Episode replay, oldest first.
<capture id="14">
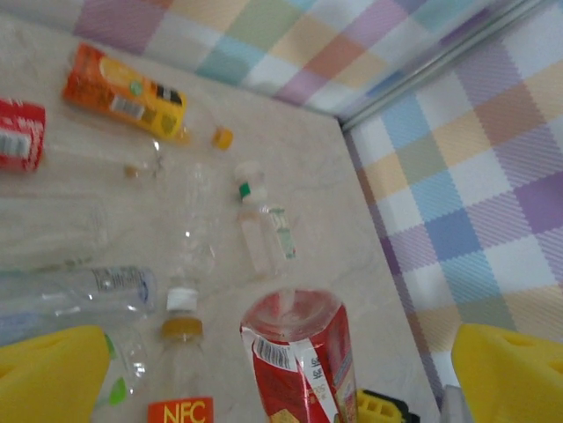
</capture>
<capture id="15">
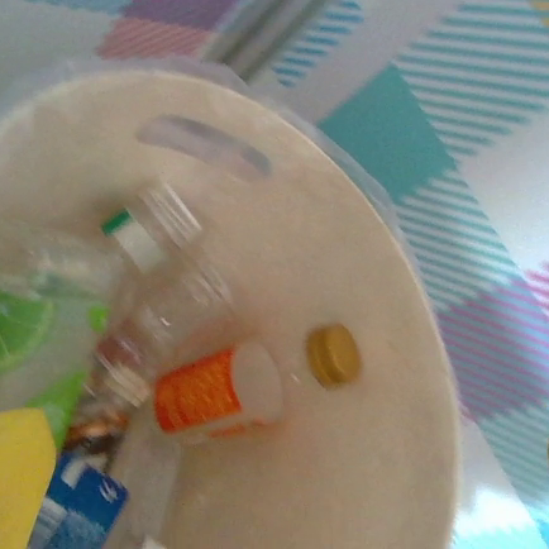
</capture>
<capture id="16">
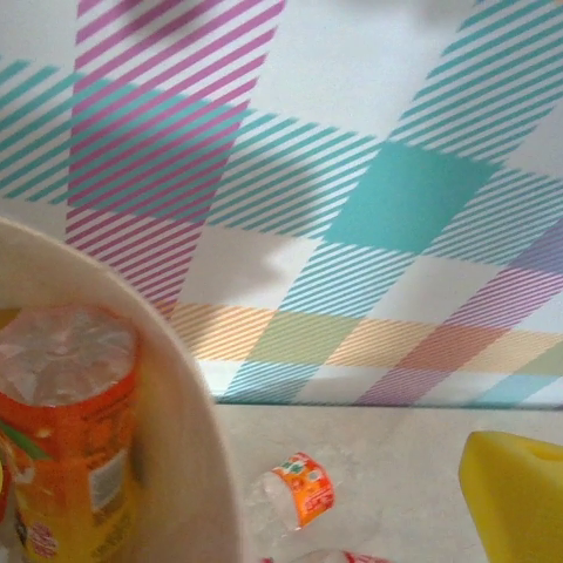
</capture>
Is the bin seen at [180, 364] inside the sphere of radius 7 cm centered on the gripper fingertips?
Nope
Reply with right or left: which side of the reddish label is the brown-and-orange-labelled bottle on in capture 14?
Right
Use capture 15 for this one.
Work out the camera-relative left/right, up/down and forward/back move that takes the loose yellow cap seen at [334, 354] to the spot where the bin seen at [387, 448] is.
Right: 2.8 cm, down: 4.8 cm, back: 2.8 cm
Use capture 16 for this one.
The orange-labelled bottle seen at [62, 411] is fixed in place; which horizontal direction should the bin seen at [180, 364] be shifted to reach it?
Left
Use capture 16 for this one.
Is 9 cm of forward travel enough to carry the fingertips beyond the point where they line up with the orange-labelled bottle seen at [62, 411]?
Yep
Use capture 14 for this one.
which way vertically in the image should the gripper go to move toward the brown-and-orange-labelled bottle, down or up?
Down
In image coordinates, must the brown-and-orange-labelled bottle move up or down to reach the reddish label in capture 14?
Up
